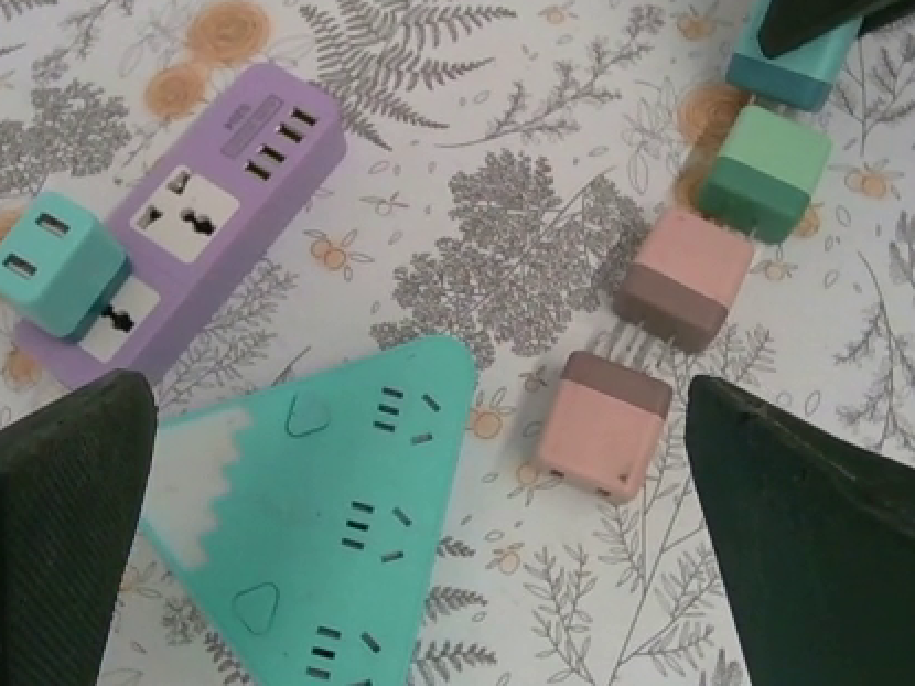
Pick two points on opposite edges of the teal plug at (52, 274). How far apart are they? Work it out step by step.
Actual size ≈ 4.1 cm
Opposite edges: (20, 316), (96, 219)
Apparent size = sqrt((96 - 20)^2 + (316 - 219)^2) = 123 px
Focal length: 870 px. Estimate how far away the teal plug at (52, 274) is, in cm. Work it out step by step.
Depth = focal length * actual size / apparent size = 870 * 4.1 / 123 = 29.0 cm
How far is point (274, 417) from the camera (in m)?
0.30
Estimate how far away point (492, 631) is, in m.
0.31
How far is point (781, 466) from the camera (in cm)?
10.8
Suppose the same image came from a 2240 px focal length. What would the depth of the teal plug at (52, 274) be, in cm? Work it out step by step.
Depth = focal length * actual size / apparent size = 2240 * 4.1 / 123 = 74.7 cm
